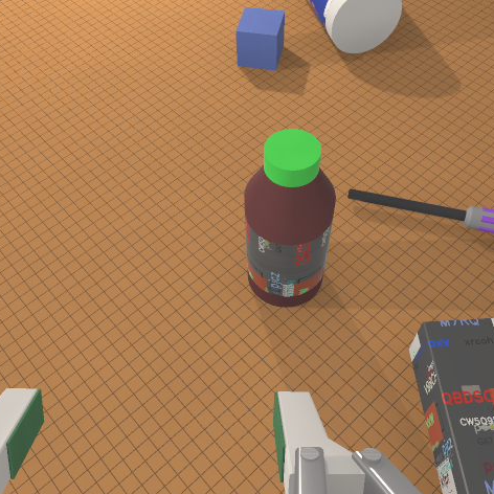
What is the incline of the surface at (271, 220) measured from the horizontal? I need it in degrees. About 61 deg
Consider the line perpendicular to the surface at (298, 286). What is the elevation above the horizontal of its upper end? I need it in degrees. About 0 deg
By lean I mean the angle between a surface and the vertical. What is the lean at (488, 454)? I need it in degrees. About 90 deg
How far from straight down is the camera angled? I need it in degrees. About 35 deg
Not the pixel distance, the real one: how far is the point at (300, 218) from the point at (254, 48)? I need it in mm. About 260 millimetres
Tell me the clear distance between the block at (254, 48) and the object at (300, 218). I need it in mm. About 196 millimetres
